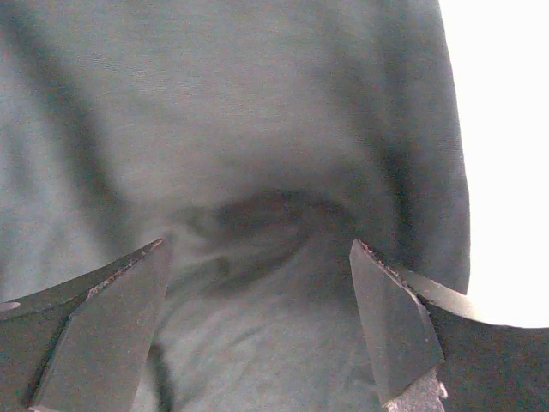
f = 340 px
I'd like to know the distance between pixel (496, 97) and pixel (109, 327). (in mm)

167 mm.

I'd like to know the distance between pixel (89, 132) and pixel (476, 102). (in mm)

185 mm.

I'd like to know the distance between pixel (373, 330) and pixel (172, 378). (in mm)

196 mm.

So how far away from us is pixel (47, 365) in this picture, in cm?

6.9 cm.

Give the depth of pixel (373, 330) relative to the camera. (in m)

0.117 m.

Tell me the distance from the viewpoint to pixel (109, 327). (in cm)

9.5 cm.

